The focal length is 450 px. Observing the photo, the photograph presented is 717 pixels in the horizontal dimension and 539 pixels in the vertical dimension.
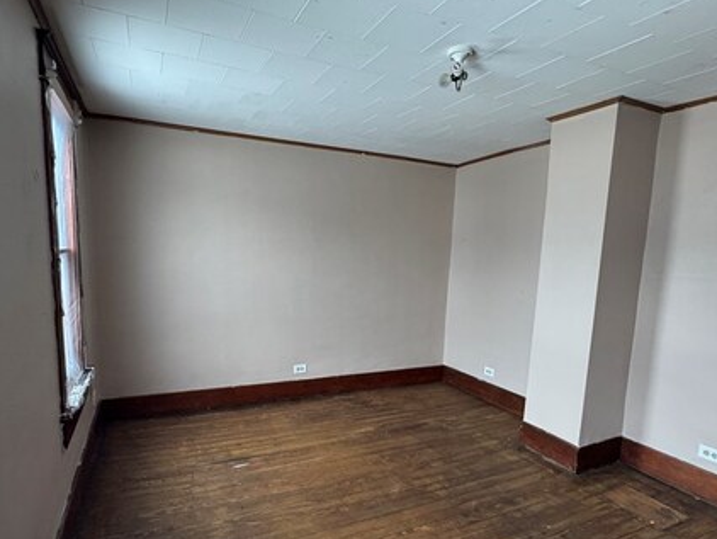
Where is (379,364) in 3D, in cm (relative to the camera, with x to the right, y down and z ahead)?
(21, 100, 451)

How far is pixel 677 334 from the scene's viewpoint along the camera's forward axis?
2.83 m

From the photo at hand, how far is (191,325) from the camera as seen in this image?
12.0 ft

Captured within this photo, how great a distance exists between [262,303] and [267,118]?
5.01ft

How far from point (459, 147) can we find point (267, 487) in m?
3.13

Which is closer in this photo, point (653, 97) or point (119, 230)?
point (653, 97)

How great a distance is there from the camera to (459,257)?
15.5ft

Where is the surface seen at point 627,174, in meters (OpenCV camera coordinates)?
(1.67, -0.57, 2.88)

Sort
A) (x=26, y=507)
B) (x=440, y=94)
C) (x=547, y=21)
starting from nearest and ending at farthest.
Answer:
(x=26, y=507) < (x=547, y=21) < (x=440, y=94)

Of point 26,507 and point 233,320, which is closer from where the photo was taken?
point 26,507

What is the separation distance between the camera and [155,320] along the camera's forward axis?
3.54 m

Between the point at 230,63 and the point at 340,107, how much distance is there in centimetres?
85

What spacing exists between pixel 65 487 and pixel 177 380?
62.3 inches

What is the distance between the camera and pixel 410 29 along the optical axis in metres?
2.02

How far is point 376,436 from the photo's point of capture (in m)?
3.33

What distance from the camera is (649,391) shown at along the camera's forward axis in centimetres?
293

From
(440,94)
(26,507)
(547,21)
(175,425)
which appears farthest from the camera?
(175,425)

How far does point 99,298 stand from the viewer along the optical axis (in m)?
3.36

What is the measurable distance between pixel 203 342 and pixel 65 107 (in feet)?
6.37

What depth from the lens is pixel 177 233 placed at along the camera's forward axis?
3.59m

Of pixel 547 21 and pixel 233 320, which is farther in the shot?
pixel 233 320

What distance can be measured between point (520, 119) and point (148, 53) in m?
2.34

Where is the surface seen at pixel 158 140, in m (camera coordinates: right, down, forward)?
(-1.54, -0.97, 3.52)
